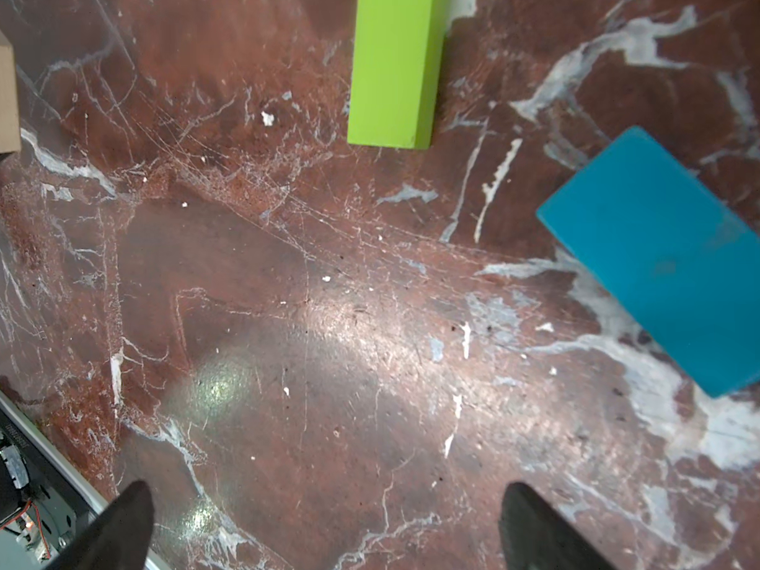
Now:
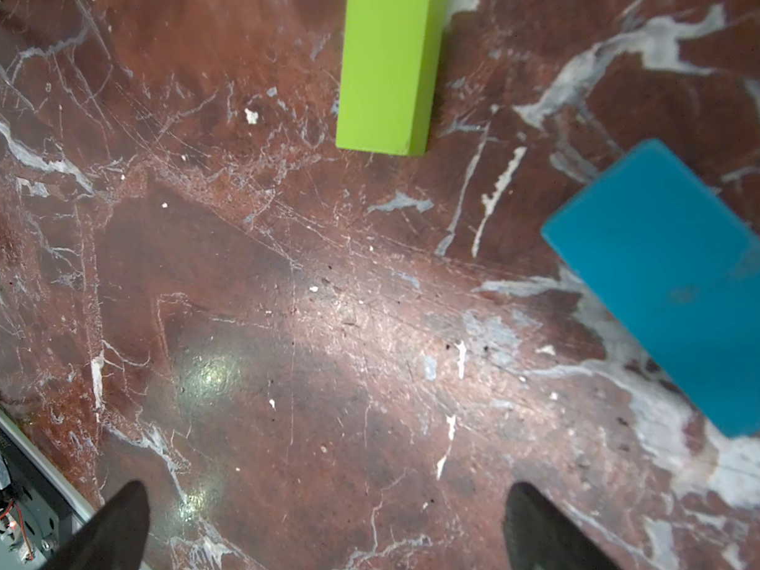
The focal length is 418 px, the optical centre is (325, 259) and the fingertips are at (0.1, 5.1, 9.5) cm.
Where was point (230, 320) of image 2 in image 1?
[247, 312]
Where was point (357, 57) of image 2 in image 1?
[367, 62]
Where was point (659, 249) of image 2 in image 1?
[644, 226]
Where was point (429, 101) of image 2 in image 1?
[432, 99]
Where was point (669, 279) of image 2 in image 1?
[653, 253]
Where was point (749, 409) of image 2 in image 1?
[728, 370]
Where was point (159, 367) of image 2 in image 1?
[177, 361]
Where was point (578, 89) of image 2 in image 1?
[568, 85]
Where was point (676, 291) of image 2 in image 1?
[660, 264]
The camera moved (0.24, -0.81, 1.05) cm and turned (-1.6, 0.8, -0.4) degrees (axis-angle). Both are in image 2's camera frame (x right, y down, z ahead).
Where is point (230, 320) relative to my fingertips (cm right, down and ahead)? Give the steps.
Same point in image 1: (247, 312)
Lens distortion: small
Corrected for the turn = (247, 312) rotated by (1.6, -0.8, 0.4) degrees = (241, 300)
Parallax in y = 300 - 320 = -20 px
Pixels from centre = 300 - 259 = 41 px
Depth = (focal length * move down - pixels from centre * move ahead) / parallax = (418 * (-0.81) - 41 * 1.05) / (-20) = (-338.58 - 43.05) / (-20) = -381.63 / (-20) = 19.1 cm
Right of the camera: about -4.3 cm
Down from the camera: about 2.6 cm
From the fingertips = (right, down, depth) - fingertips = (-4.3, 2.6, 19.1) - (0.1, 5.1, 9.5) = (-4.4, -2.5, 9.6) cm
Would the fingertips close on that exact spot? no
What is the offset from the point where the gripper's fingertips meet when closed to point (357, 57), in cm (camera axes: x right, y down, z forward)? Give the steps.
Same point in image 1: (367, 62)
Lens distortion: small
Corrected for the turn = (367, 62) rotated by (1.6, -0.8, 0.4) degrees = (363, 48)
Parallax in y = 48 - 57 = -9 px, too small to triangulate
Depth: about 12.1 cm
Right of the camera: about 1.0 cm
Down from the camera: about -5.4 cm
From the fingertips = (right, down, depth) - fingertips = (1.0, -5.4, 12.1) - (0.1, 5.1, 9.5) = (0.9, -10.5, 2.6) cm
Would the fingertips close on that exact spot? no
